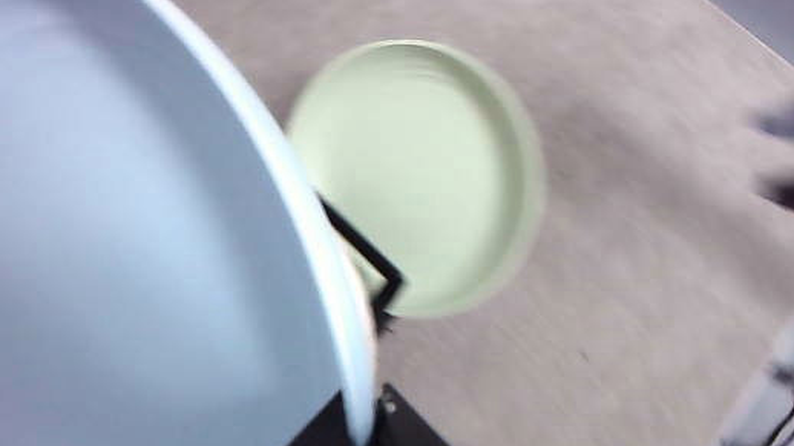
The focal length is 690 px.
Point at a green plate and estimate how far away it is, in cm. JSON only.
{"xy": [425, 175], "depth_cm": 51.4}
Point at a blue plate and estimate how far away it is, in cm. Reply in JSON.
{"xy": [66, 253], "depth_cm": 16.5}
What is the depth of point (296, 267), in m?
0.130
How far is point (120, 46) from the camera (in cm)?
14.1
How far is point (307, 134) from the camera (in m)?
0.525
